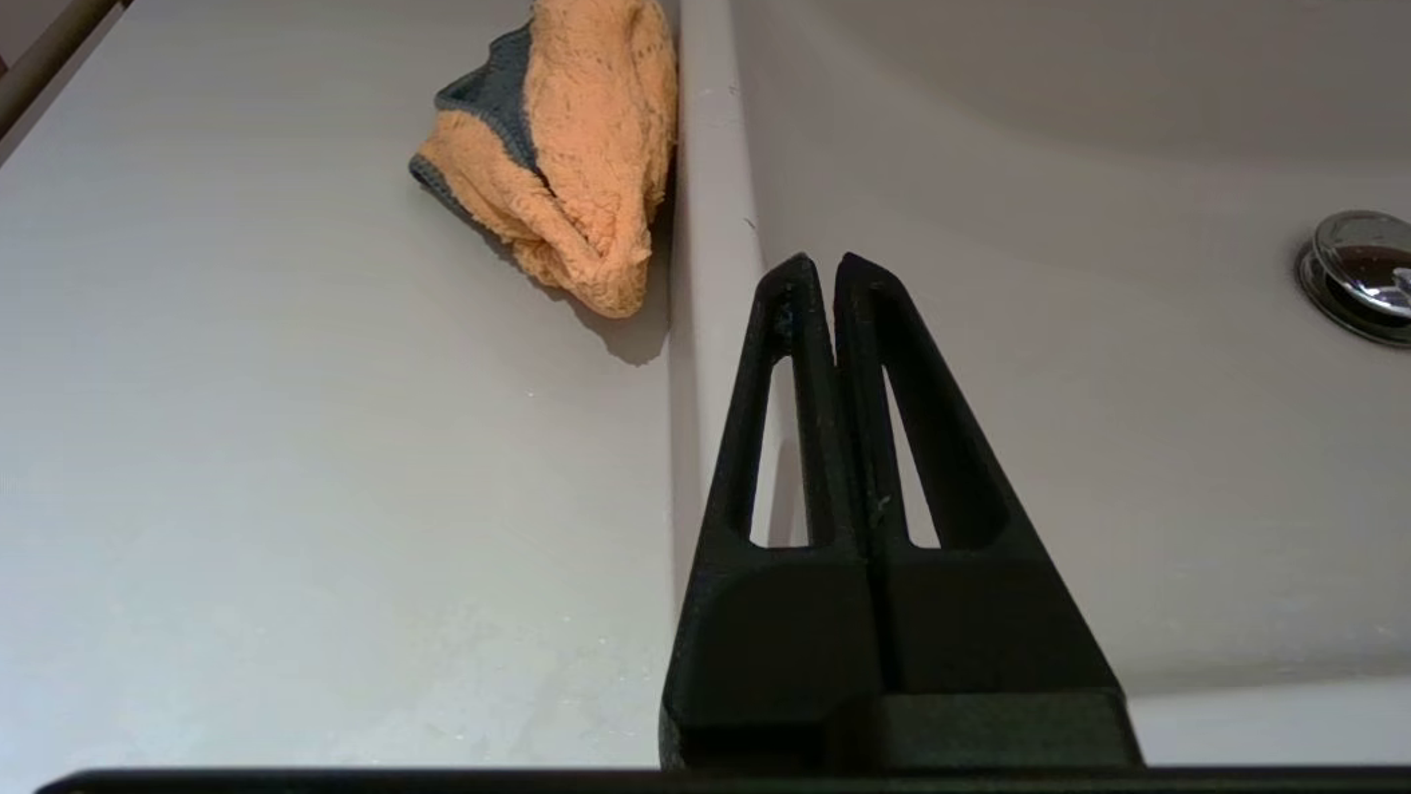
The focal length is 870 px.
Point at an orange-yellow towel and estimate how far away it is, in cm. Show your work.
Pixel: (561, 133)
Endpoints: (502, 244), (674, 44)
Span in pixels = √((674 - 502)² + (244 - 44)²) = 264 px
Actual span ≈ 7.3 cm
Distance from the camera = focal length × actual span / span in pixels = 870 × 7.3 / 264 = 24.1 cm
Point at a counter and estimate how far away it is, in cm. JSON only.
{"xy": [226, 366], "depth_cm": 24.3}
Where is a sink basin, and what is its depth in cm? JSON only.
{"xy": [1095, 126], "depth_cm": 38.3}
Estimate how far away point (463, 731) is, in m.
0.180
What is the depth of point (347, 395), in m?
0.237
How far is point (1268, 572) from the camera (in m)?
0.239
